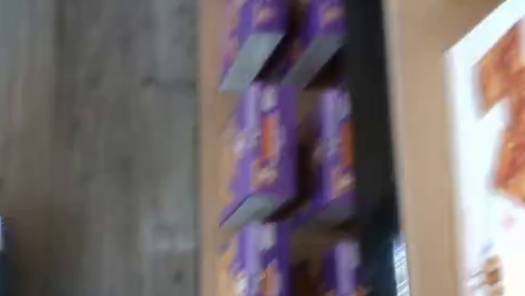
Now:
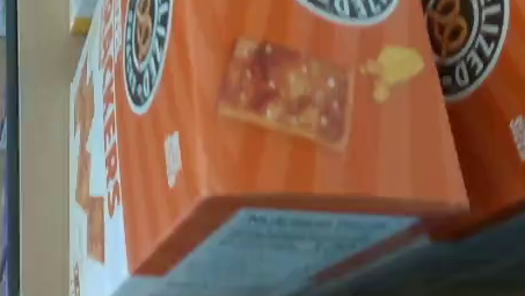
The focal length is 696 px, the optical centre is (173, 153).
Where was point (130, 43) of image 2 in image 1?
out of view
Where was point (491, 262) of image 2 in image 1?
out of view
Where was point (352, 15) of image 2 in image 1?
out of view
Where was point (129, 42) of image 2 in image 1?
out of view
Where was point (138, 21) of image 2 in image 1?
out of view
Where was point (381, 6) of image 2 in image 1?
out of view
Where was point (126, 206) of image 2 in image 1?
out of view
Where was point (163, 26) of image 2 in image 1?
out of view
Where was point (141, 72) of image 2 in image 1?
out of view
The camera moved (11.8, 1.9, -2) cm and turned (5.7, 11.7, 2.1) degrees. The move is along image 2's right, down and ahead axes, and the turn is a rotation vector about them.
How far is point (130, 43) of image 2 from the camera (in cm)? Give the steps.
In image 1: out of view, so can't triangulate
Estimated depth ≈ 23.3 cm
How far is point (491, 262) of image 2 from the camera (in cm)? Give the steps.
In image 1: out of view, so can't triangulate
Estimated depth ≈ 31.5 cm
